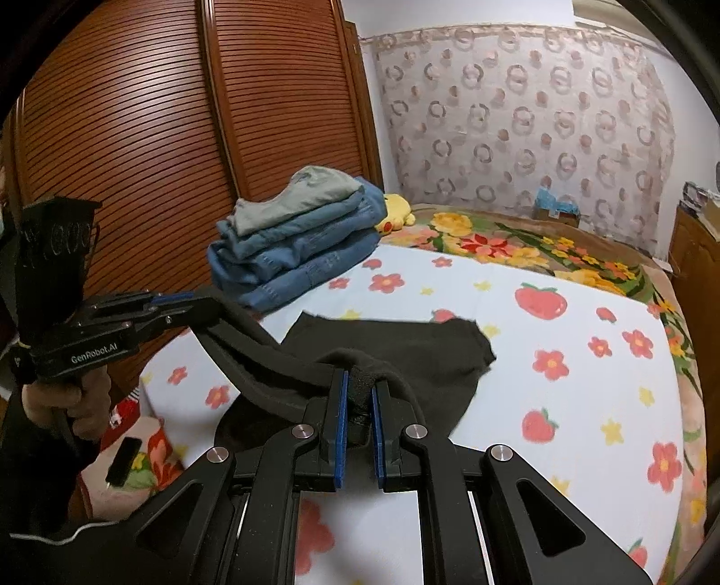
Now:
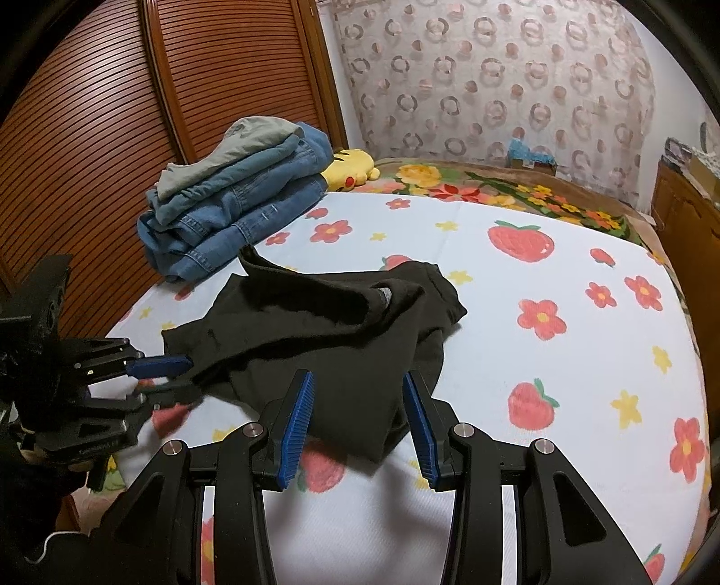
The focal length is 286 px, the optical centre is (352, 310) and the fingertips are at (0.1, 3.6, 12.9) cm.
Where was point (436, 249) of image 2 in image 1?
[473, 305]
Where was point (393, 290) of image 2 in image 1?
[442, 339]
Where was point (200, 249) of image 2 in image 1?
[272, 285]
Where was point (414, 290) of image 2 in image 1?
[458, 340]
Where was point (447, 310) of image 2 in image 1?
[483, 357]
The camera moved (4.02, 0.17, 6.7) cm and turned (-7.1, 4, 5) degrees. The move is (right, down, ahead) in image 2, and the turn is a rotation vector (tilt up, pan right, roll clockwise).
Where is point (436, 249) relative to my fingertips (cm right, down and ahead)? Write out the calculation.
In image 1: (473, 305)
Lens distortion: too large to triangulate
Depth by eye ≈ 28.1 cm
Right of the camera ≈ 8.6 cm
Down from the camera ≈ -6.3 cm
Offset = (right, down, depth) - fingertips = (8.6, -6.3, 28.1) - (0.1, 3.6, 12.9) = (8.5, -9.9, 15.2) cm
Between the fingers? no
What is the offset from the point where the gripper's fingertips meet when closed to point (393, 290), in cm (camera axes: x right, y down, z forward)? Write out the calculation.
In image 1: (442, 339)
Lens distortion: too large to triangulate
Depth by eye ≈ 17.9 cm
Right of the camera = (x - centre x) × depth / focal length = (393 - 352) × 17.9 / 286 = 2.6 cm
Down from the camera = (y - centre y) × depth / focal length = (290 - 310) × 17.9 / 286 = -1.3 cm
Offset = (right, down, depth) - fingertips = (2.6, -1.3, 17.9) - (0.1, 3.6, 12.9) = (2.5, -4.9, 5.0) cm
Between the fingers? no
